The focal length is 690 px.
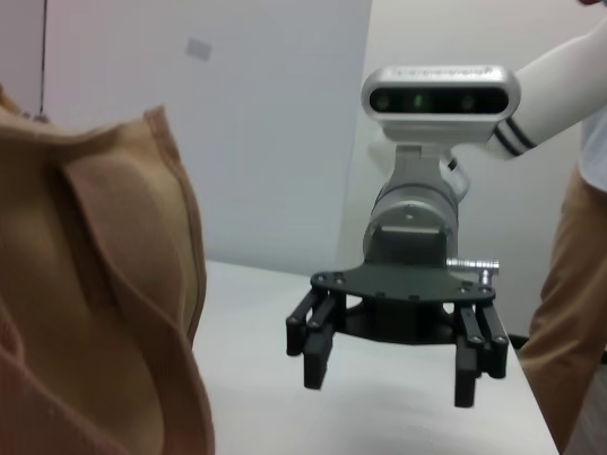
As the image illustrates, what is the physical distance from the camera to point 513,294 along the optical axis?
2377 millimetres

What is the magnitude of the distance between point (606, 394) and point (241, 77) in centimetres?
173.2

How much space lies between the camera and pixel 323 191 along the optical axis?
0.892 m

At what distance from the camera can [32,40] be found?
80.3 cm

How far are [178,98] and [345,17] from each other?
0.741 feet

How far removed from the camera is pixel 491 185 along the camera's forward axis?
2.266m

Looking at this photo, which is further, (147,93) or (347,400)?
(147,93)

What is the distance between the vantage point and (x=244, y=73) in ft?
2.768

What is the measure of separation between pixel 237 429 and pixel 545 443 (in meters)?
0.233

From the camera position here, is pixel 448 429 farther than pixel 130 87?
No

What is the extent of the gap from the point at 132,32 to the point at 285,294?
0.363m

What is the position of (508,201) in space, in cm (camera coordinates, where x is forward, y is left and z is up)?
(227.8, -66.4, 8.4)

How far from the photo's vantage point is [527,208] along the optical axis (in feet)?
7.485

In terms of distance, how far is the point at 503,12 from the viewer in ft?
6.428

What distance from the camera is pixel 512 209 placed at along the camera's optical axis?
2.285m

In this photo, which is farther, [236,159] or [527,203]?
[527,203]

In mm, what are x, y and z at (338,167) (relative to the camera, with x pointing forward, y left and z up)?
(882, -45, 77)

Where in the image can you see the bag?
(61, 300)
